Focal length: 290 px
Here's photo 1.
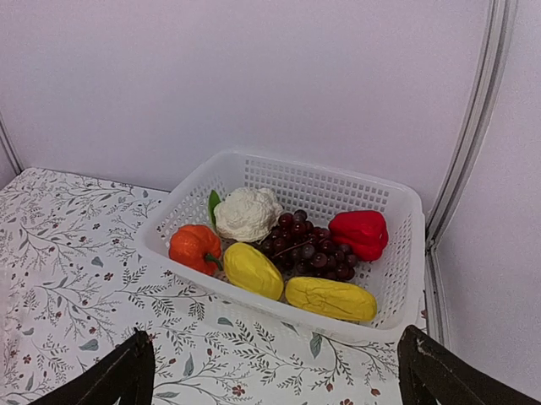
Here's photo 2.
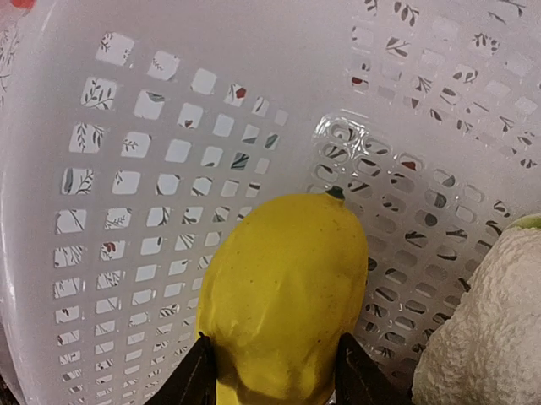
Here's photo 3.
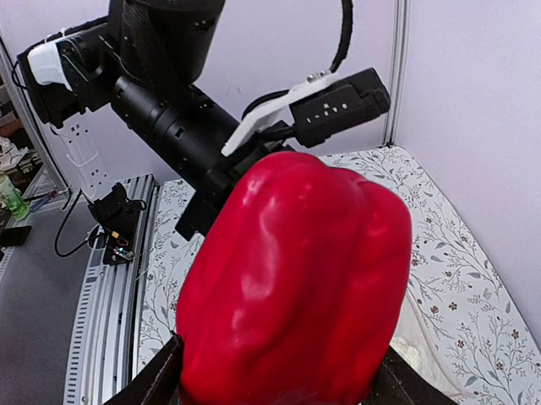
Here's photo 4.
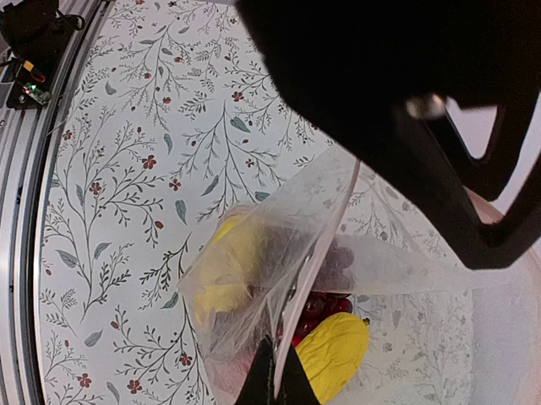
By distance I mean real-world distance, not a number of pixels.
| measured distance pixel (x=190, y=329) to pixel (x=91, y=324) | 119 mm |
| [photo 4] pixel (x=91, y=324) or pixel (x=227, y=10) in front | pixel (x=91, y=324) |
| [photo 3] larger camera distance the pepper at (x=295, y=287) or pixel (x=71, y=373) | pixel (x=71, y=373) |
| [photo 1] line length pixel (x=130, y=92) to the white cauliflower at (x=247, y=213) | 328 mm |
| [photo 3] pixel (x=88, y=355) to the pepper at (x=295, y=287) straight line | 554 mm |
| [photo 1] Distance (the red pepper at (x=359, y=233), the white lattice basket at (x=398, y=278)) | 91 mm |
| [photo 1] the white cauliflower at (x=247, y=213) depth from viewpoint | 406 mm |
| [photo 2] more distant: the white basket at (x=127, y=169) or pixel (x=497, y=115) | pixel (x=497, y=115) |
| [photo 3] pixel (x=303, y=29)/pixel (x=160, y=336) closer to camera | pixel (x=160, y=336) |
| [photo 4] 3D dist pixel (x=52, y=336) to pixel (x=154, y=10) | 532 mm |
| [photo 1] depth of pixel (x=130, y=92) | 474 mm |
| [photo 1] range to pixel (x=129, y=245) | 463 mm |
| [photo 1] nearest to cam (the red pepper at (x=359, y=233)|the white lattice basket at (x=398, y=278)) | the white lattice basket |
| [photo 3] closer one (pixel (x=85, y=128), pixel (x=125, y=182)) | pixel (x=85, y=128) |
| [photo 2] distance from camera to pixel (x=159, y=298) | 98 mm |
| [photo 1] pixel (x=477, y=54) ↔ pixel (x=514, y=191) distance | 202 mm |
